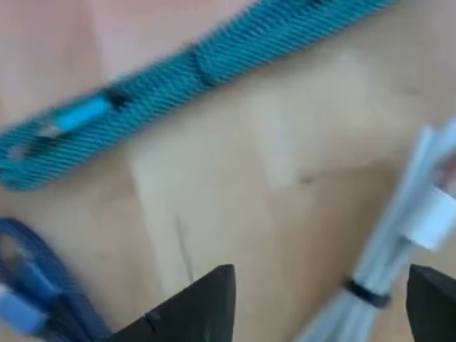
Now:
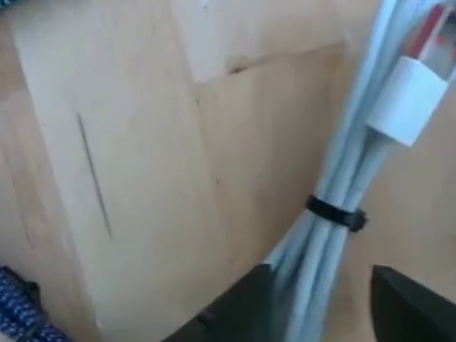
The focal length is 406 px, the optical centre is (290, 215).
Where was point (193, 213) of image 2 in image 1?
[271, 296]
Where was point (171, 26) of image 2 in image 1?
[252, 147]
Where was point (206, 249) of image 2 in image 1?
[282, 325]
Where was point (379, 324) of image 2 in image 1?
on the gripper
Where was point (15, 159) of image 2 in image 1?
[128, 252]
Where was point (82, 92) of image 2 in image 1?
[182, 199]
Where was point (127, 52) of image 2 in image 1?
[217, 168]
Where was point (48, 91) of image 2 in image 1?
[156, 198]
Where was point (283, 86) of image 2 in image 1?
[342, 193]
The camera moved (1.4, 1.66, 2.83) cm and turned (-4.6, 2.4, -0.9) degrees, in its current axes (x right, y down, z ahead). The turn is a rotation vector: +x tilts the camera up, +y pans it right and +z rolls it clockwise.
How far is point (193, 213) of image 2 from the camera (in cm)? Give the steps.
Same point in image 1: (271, 296)
Lens distortion: small
With the camera's turn undone = (271, 296) rotated by (4.6, -2.4, 0.9) degrees = (253, 262)
Disparity in x = 253 - 193 = 60 px
Pixels from centre = 253 - 290 = -37 px
Depth = (focal length * move right - pixels from centre * move ahead) / disparity = (406 * 1.4 - (-37) * 2.83) / 60 = (568.4 - (-104.71)) / 60 = 673.11 / 60 = 11.2 cm
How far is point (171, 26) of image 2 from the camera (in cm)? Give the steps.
Same point in image 1: (252, 147)
Lens distortion: small
With the camera's turn undone = (252, 147) rotated by (4.6, -2.4, 0.9) degrees = (235, 112)
Disparity in y = 112 - 26 = 86 px
Pixels from centre = 112 - 215 = -103 px
Depth = (focal length * move down - pixels from centre * move ahead) / disparity = (406 * 1.66 - (-103) * 2.83) / 86 = (673.96 - (-291.49)) / 86 = 965.45 / 86 = 11.2 cm
